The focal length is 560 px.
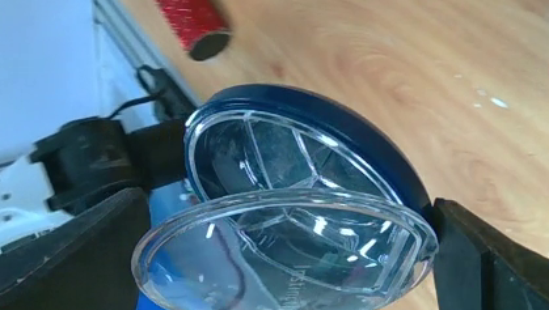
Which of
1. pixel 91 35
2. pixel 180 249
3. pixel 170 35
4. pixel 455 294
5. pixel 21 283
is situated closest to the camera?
pixel 21 283

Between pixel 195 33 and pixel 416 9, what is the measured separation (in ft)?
0.721

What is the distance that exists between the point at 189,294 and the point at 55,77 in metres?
0.742

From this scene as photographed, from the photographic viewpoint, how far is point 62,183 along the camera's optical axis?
50.9 cm

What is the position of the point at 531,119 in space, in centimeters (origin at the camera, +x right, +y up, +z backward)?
(12.1, 1.7, -25.5)

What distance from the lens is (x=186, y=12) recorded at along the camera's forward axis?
0.470 meters

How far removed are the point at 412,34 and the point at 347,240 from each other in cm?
20.0

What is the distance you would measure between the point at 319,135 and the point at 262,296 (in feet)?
0.145

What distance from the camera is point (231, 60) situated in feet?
1.609

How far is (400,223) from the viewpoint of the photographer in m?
0.124

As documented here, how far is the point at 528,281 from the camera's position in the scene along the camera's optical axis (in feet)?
0.278

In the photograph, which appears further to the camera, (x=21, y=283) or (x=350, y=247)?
(x=350, y=247)

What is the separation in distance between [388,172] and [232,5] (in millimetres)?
367

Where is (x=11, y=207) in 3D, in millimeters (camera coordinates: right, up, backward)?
(-225, -45, -498)

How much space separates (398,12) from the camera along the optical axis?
1.004ft

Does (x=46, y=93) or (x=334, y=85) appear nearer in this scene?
(x=334, y=85)

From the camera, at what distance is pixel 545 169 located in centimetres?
25.5

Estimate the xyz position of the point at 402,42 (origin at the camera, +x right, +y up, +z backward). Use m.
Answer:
(0.073, 0.063, -0.310)

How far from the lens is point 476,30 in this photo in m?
0.266

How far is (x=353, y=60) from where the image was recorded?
0.352 meters

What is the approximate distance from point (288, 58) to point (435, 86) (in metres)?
0.142

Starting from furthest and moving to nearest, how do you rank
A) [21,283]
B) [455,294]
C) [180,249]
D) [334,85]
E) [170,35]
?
[170,35] → [334,85] → [180,249] → [455,294] → [21,283]

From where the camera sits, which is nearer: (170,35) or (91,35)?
(170,35)
